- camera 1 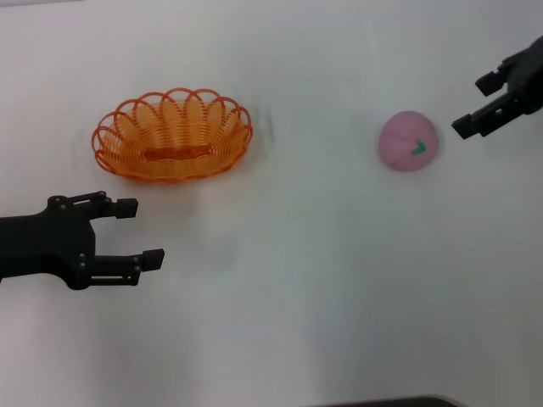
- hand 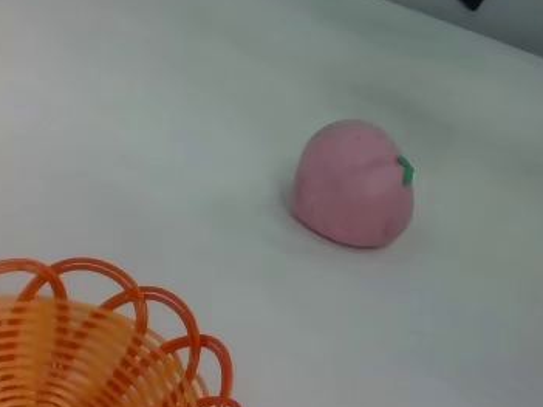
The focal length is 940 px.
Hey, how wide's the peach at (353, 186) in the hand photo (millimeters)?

Looks like 57 millimeters.

